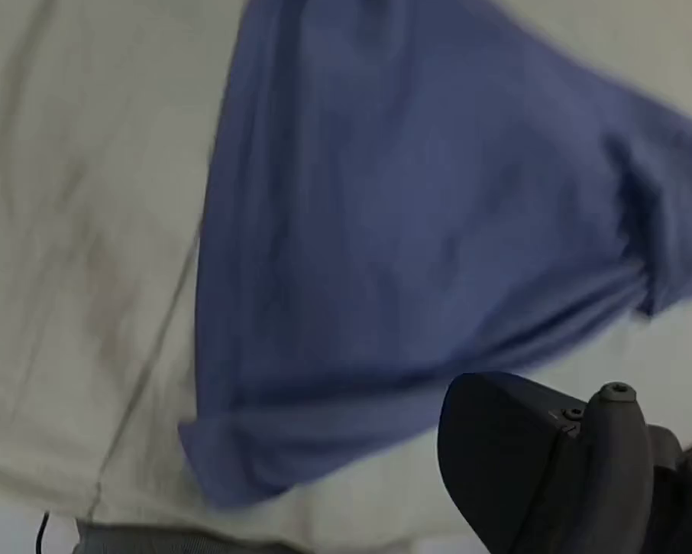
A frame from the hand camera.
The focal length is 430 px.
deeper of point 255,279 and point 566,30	point 566,30
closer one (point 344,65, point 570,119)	point 344,65
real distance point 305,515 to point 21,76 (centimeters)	29.9
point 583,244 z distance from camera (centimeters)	25.6
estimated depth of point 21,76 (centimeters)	19.6
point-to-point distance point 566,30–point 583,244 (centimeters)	22.3
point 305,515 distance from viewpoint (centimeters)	18.5
